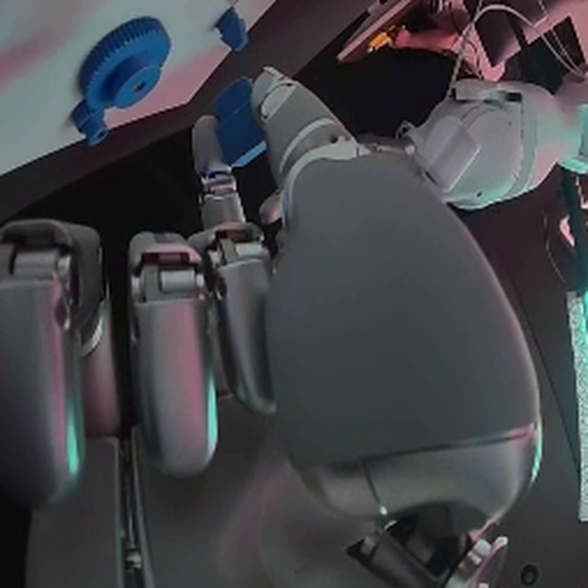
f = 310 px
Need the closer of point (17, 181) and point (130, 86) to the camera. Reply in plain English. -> Going with point (130, 86).
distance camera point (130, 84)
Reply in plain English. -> Its depth is about 14.6 cm.
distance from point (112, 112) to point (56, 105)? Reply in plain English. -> That's roughly 6.8 cm.
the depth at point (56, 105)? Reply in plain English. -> Roughly 13.5 cm from the viewpoint.
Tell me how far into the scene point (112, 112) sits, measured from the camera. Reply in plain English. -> Estimated at 19.8 cm.
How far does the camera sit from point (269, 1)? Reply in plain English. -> I'd say 22.0 cm.
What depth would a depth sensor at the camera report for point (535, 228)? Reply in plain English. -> Approximately 192.7 cm.
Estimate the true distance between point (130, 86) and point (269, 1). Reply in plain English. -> Around 15.3 cm, point to point.
